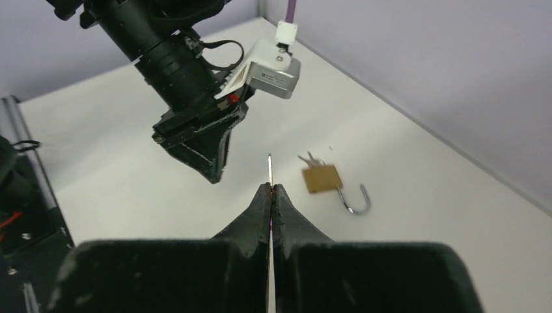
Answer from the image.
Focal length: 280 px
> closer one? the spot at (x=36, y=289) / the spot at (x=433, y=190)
The spot at (x=36, y=289).
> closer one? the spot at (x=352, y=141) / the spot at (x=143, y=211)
The spot at (x=143, y=211).
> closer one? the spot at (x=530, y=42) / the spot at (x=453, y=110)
The spot at (x=530, y=42).
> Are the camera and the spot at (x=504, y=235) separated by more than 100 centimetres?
No.
